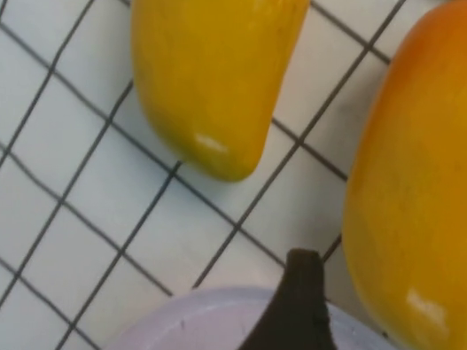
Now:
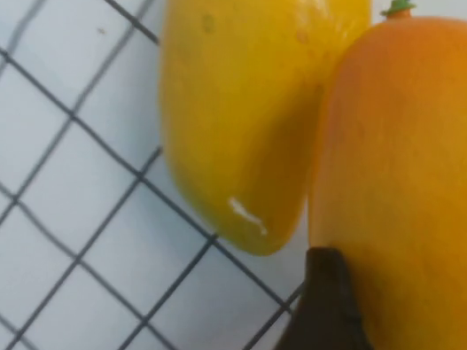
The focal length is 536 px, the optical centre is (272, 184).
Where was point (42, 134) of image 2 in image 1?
[26, 88]
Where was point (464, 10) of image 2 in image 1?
out of view
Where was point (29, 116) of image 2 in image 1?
[15, 72]
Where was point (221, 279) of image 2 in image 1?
[183, 210]
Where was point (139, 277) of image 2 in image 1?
[114, 212]
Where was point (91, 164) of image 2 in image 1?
[69, 112]
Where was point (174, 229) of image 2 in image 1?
[141, 168]
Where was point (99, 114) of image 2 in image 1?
[73, 67]
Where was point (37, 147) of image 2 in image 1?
[23, 100]
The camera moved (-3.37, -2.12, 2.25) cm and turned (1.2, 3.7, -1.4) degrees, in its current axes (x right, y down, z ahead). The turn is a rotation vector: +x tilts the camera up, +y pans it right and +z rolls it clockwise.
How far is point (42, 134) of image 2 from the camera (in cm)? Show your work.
Same point in image 1: (26, 88)
Lens distortion: small
Corrected for the turn = (26, 88) rotated by (-1.2, -3.7, 1.4) degrees = (-14, 90)
Shift in x = -14 - 42 = -56 px
Pixels from centre = -14 - 272 = -286 px
Depth = (focal length * move right - pixels from centre * move ahead) / shift = (536 * (-3.37) - (-286) * 2.25) / (-56) = (-1806.32 - (-643.5)) / (-56) = -1162.82 / (-56) = 20.8 cm
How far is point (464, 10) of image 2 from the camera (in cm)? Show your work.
Same point in image 1: out of view, so can't triangulate
Depth by eye: about 17.8 cm
